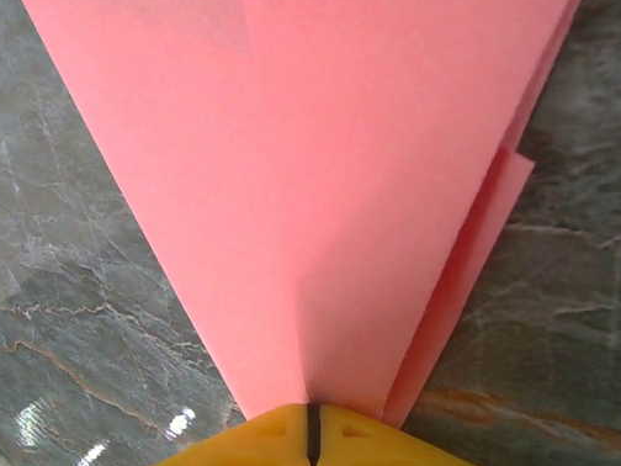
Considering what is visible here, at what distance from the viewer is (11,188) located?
126 mm

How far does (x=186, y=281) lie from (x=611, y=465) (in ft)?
0.254

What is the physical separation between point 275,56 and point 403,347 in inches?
1.80

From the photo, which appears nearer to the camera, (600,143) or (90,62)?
(600,143)

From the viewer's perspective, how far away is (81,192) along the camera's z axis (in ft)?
0.358

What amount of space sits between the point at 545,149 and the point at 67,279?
0.120 metres

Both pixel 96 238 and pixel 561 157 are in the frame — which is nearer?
pixel 561 157

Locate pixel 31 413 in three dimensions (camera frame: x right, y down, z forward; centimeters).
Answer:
(-10.8, 7.0, 18.5)

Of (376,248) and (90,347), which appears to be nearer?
(376,248)

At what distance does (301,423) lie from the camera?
0.259ft

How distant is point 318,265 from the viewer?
0.243 ft

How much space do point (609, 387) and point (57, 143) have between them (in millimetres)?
113

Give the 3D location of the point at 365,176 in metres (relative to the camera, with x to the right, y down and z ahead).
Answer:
(0.007, -0.007, 0.065)

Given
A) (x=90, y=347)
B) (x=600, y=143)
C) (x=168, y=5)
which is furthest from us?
(x=90, y=347)

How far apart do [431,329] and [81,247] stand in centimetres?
8.8

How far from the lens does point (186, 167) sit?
0.276 ft

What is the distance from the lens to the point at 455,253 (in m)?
0.063

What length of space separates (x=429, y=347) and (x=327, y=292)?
17 millimetres

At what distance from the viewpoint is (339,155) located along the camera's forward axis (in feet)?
0.215

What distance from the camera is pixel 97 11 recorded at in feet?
0.266

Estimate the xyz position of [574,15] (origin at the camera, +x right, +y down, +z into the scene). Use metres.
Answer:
(0.027, -0.022, 0.048)

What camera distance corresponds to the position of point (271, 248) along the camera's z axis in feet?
0.259

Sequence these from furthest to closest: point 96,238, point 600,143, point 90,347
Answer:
point 90,347 > point 96,238 > point 600,143
